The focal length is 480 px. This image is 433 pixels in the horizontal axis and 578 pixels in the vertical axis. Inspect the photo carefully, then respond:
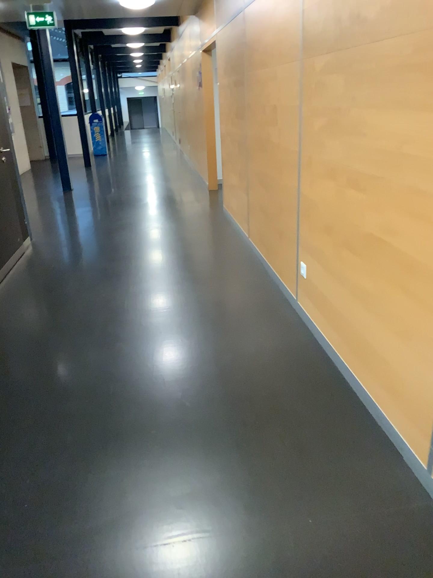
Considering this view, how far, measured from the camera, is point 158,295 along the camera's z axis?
3633mm

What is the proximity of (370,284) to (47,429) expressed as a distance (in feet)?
5.25

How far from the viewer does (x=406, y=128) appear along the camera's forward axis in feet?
5.51

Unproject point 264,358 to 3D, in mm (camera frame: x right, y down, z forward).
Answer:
(274, 433, 2715)

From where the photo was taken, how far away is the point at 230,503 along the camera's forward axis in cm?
176

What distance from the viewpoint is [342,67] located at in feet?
7.05

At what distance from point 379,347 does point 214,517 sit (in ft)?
3.18

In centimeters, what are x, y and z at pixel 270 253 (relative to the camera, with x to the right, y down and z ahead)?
(45, -24, 389)

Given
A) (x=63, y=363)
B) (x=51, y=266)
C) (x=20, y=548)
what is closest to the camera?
(x=20, y=548)

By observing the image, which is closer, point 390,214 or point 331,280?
point 390,214

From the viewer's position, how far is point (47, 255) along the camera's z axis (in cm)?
472

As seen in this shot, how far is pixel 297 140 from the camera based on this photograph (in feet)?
9.53

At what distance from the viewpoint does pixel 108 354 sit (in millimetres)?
2828

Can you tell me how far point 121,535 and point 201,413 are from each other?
0.72m

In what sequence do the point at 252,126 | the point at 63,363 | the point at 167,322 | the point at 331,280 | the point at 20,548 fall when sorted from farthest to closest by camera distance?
1. the point at 252,126
2. the point at 167,322
3. the point at 63,363
4. the point at 331,280
5. the point at 20,548

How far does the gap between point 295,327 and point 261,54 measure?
2046 millimetres

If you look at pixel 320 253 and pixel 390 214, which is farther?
pixel 320 253

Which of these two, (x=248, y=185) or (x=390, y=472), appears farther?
(x=248, y=185)

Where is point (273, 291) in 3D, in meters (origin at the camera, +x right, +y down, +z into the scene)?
(0.43, 0.06, 3.62)

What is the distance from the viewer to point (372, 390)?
218cm

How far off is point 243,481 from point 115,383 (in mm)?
960

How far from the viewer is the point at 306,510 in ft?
5.62

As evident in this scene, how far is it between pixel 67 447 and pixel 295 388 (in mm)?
1117
